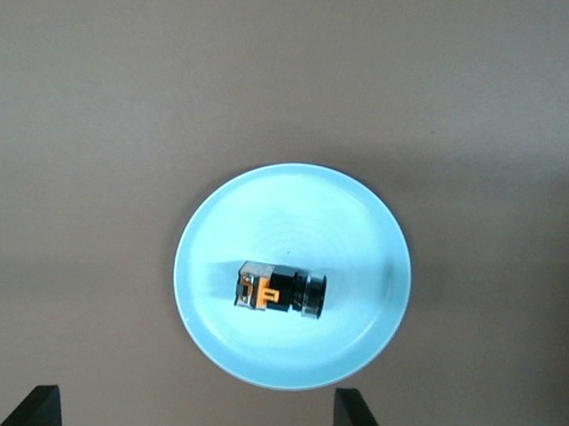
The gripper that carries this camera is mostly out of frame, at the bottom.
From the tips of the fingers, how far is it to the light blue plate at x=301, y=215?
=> That's about 231 mm.
